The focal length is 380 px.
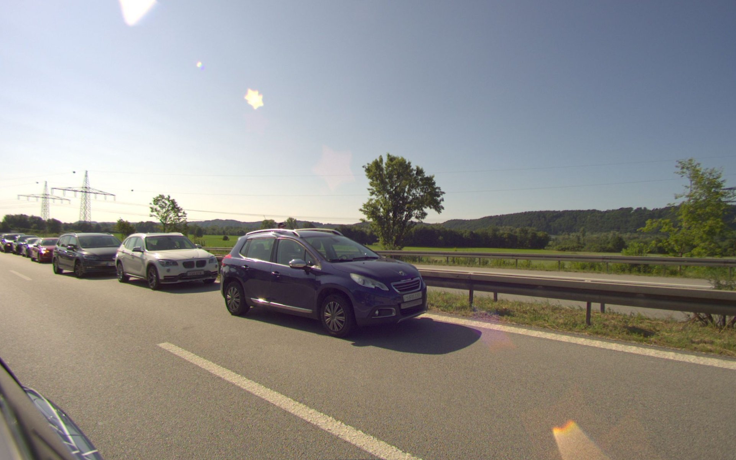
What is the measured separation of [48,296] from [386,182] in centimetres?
2326

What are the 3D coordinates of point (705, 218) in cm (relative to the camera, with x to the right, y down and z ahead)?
(1594, -53, 1831)

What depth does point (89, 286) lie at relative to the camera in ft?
37.8

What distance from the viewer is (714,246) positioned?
59.4 feet

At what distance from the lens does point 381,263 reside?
19.1ft

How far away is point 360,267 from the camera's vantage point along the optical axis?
5407 millimetres

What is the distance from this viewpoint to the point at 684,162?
19.1m

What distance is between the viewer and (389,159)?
1243 inches

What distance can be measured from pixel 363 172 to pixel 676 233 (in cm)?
2069

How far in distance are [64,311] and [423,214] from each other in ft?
77.4

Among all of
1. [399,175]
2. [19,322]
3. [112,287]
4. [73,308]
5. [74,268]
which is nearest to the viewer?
[19,322]

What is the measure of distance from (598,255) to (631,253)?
330 cm

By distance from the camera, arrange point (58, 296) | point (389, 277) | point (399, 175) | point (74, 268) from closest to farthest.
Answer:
1. point (389, 277)
2. point (58, 296)
3. point (74, 268)
4. point (399, 175)

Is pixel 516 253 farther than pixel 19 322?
Yes

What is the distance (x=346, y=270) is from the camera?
5380mm

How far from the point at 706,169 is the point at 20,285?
28.7 m

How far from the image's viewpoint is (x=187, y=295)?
9.51m

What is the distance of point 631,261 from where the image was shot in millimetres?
16372

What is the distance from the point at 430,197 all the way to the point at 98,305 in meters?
24.0

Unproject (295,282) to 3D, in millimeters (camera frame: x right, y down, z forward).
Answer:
(-1113, 783, 5868)

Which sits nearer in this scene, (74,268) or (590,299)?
(590,299)

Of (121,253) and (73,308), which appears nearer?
(73,308)

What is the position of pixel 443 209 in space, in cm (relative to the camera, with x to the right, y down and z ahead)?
(584, -156, 2968)
